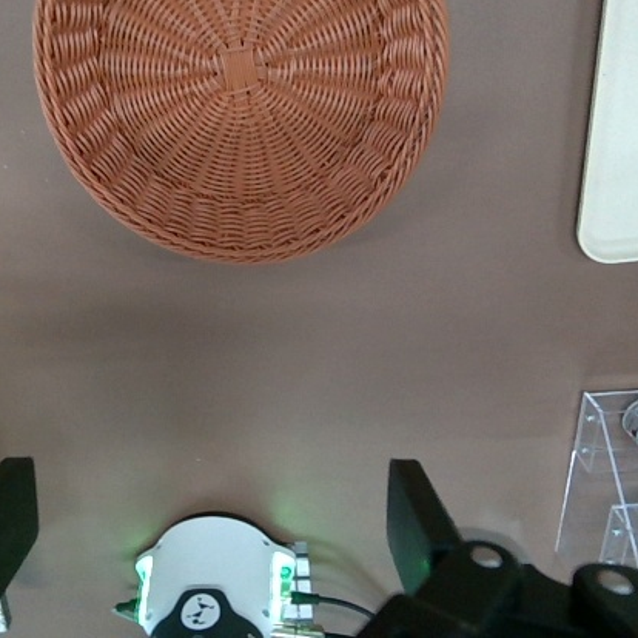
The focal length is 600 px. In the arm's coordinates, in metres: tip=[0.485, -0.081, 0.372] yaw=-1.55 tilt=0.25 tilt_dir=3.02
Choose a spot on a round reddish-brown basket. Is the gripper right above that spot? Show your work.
Round reddish-brown basket: pixel (242, 53)
Spot straight below the gripper: (259, 163)
Offset right in the picture ≈ -0.011 m
Offset up in the picture ≈ 0.086 m
Picture right, in the arm's axes = (cos(yaw), sin(yaw)) = (cos(-1.55), sin(-1.55)) = (0.021, -1.000)
Picture up, in the arm's axes = (-sin(yaw), cos(yaw)) = (1.000, 0.021)
Move = offset right × picture right + offset up × picture up = -0.011 × (0.021, -1.000) + 0.086 × (1.000, 0.021) = (0.086, 0.013) m
Goal = tip + move = (0.485, -0.081) + (0.086, 0.013) = (0.571, -0.068) m
Length of the move = √(0.086² + 0.013²) = 0.087 m
Lined up (within 0.02 m)? 0.087 ≥ 0.02, so no
